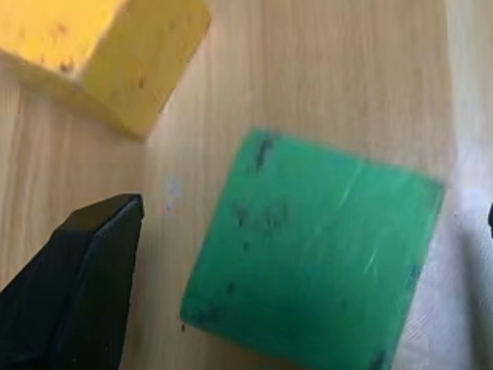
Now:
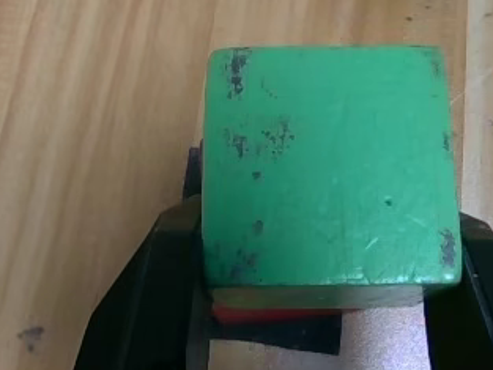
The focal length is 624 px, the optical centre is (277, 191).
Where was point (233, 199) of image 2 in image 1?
moved
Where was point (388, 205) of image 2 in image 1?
moved
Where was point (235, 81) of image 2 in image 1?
moved
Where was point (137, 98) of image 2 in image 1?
out of view
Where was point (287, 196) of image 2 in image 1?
moved
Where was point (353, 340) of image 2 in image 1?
out of view
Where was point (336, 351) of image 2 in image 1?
out of view
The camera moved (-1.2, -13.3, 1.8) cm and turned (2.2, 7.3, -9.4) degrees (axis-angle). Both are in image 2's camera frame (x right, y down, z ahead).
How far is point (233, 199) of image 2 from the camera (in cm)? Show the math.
Match in image 1: it moved, so can't triangulate
Depth: about 9.4 cm
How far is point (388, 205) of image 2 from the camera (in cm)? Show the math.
Match in image 1: it moved, so can't triangulate
Depth: about 9.4 cm
